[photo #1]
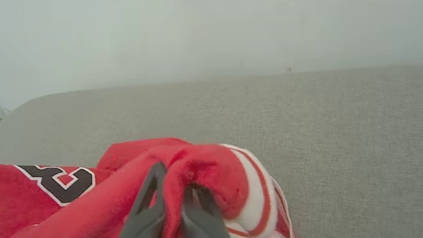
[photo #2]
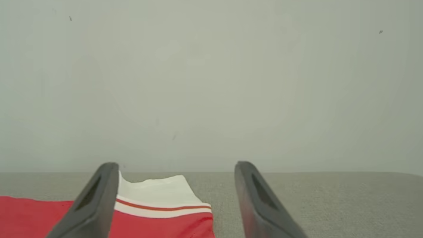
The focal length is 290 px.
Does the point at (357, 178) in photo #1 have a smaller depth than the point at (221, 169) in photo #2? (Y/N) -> Y
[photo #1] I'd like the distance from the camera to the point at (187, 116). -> 15.5 inches
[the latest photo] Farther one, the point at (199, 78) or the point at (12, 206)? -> The point at (199, 78)
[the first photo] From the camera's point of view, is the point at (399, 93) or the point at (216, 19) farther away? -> The point at (216, 19)
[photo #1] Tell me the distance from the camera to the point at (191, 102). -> 16.7 inches
